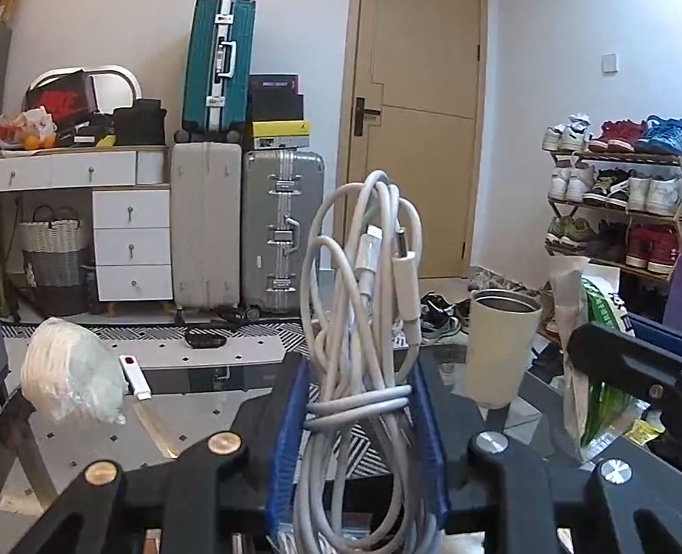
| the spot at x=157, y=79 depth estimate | 1.76 m. |
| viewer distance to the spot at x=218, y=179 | 1.58 m. |
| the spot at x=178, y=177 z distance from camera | 1.53 m. |
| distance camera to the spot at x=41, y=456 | 0.30 m. |
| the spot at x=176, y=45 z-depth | 1.73 m. |
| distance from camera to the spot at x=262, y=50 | 1.88 m. |
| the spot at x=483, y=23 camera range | 2.16 m. |
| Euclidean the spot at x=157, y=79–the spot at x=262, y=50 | 0.55 m. |
